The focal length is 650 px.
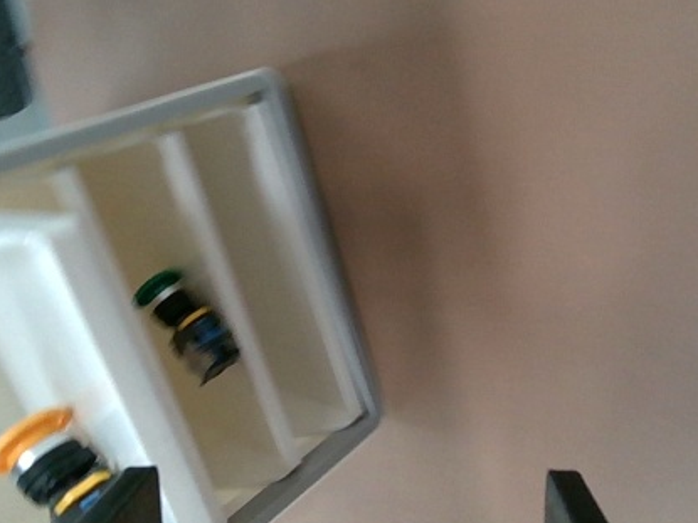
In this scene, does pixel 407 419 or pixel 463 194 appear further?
pixel 407 419

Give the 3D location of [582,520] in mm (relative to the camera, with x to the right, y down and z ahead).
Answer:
(45, 49, 121)

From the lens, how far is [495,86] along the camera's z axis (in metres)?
0.33

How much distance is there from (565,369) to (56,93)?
24.99 inches

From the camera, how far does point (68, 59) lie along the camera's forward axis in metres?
0.68

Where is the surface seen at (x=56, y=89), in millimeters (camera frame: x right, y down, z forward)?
(-321, -189, 737)

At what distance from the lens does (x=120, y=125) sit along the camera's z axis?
0.37 meters

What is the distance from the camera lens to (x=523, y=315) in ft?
1.22

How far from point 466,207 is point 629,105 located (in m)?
0.12

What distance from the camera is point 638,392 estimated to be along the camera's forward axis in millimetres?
334

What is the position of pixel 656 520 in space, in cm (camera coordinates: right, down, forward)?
(17.6, 14.8, 35.9)

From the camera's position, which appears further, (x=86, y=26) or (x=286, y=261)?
(x=86, y=26)

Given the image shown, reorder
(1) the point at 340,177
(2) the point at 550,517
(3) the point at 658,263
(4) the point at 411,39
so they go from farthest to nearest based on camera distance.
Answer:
(1) the point at 340,177, (4) the point at 411,39, (3) the point at 658,263, (2) the point at 550,517

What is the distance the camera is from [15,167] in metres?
0.34

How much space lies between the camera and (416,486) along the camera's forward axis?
530 mm

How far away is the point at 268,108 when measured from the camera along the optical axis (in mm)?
439

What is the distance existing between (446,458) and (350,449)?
0.07m

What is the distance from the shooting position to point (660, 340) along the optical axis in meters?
0.31

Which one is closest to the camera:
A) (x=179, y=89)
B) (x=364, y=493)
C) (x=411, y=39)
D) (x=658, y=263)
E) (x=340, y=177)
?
(x=658, y=263)

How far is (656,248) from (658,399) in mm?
86

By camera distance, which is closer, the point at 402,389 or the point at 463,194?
the point at 463,194

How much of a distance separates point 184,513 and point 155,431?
0.137 feet

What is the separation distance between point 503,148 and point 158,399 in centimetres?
20.6
